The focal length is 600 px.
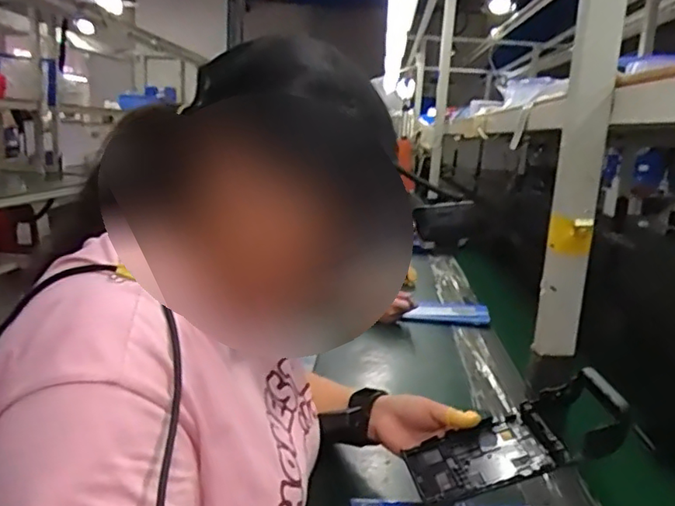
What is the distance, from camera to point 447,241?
0.482 metres

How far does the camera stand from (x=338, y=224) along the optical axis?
1.946ft

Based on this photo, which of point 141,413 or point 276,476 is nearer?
point 141,413

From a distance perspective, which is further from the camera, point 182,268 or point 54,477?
point 182,268

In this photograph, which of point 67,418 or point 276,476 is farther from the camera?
point 276,476

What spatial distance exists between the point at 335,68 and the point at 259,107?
0.087 m

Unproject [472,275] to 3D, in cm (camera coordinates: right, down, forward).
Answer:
(53.3, 8.7, 234.9)

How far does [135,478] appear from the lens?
1.160 ft

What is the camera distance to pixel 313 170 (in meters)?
0.527

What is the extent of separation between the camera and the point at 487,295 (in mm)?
2343

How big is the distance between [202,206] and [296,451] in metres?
0.243

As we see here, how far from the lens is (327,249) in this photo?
61.2 centimetres

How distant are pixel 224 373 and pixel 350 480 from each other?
326 millimetres

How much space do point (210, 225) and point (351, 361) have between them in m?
0.587

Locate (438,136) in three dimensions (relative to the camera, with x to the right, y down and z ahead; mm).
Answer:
(479, -550, 2835)

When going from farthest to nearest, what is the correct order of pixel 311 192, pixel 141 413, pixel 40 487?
1. pixel 311 192
2. pixel 141 413
3. pixel 40 487

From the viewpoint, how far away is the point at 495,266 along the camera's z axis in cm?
234.1

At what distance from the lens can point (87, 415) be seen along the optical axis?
0.352 meters

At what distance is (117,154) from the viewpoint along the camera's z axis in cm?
46.2

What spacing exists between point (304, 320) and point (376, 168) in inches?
8.23

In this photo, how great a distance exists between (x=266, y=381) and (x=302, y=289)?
106mm

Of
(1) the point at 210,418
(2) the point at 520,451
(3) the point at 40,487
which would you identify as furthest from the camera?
(2) the point at 520,451

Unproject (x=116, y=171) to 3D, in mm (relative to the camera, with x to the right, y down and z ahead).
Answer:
(-179, -66, 482)
